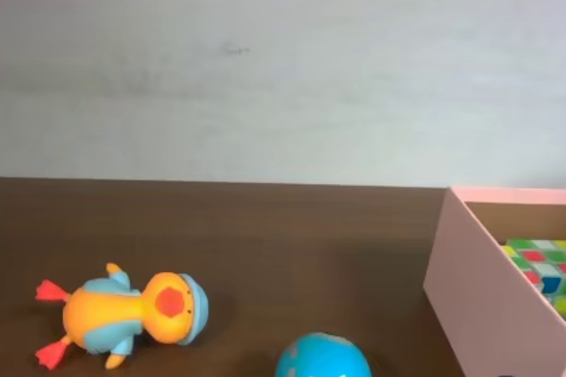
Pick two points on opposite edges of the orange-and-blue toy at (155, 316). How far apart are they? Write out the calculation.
Physical span ≈ 10.0 cm
Opposite edges: (63, 316), (207, 316)
Span in pixels = 207 - 63 = 144 px
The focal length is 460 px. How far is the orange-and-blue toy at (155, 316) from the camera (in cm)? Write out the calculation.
Distance from the camera = focal length × physical span / span in pixels = 460 × 10.0 / 144 = 31.9 cm
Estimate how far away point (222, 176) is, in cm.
62.3
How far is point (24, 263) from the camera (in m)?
0.439
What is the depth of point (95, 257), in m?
0.451
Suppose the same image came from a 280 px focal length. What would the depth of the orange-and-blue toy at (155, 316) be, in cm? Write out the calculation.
Distance from the camera = focal length × physical span / span in pixels = 280 × 10.0 / 144 = 19.4 cm
